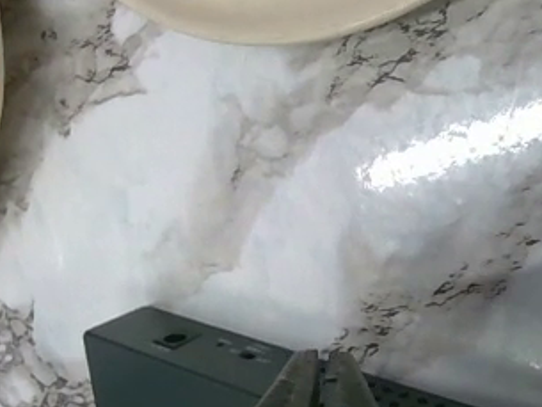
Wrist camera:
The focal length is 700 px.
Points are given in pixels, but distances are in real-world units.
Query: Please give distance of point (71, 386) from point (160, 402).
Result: Roughly 9.9 cm in a straight line.
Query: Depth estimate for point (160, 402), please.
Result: Looks like 19.9 cm.
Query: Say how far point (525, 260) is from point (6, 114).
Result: I'd say 19.4 cm.
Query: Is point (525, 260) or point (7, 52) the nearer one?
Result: Going with point (525, 260).
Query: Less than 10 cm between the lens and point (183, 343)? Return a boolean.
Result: false
